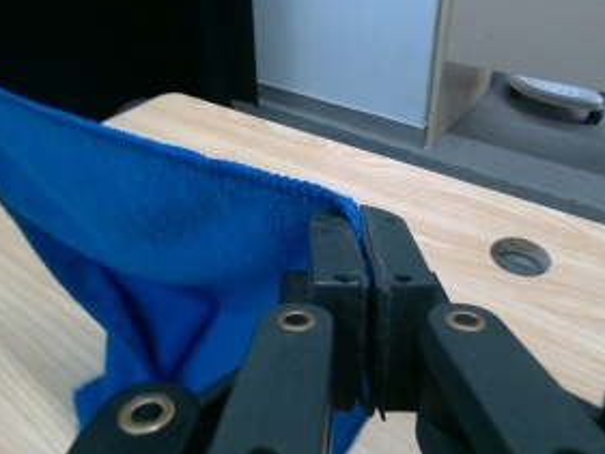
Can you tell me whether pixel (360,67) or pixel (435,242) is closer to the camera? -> Pixel (435,242)
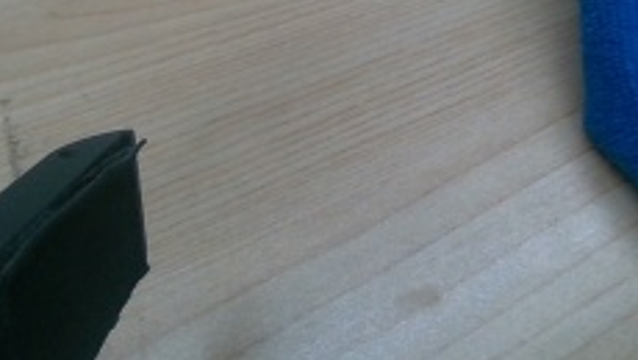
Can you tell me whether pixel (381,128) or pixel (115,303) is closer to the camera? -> Pixel (115,303)
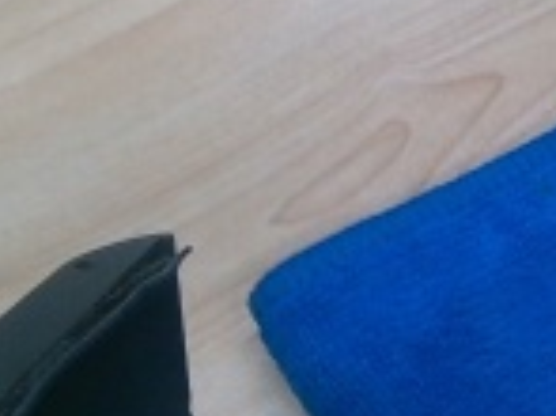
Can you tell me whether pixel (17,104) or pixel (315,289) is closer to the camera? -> Pixel (315,289)
